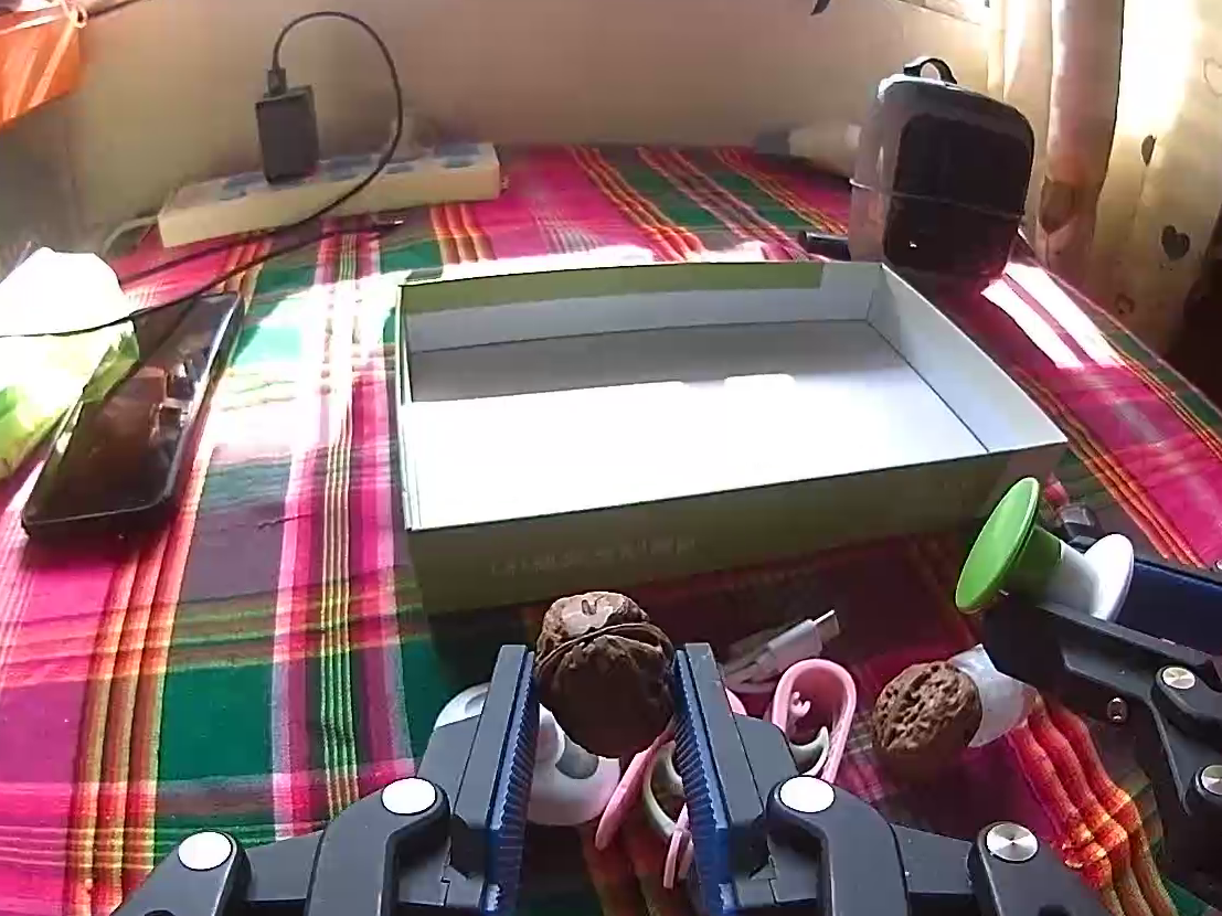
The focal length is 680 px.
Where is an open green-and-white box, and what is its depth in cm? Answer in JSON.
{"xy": [715, 504], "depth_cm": 19.1}
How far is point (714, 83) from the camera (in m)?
0.551
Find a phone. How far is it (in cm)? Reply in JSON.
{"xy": [130, 427], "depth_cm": 24.4}
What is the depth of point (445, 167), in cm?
43.4
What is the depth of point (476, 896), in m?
0.066
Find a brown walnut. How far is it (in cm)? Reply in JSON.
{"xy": [605, 670], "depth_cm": 10.3}
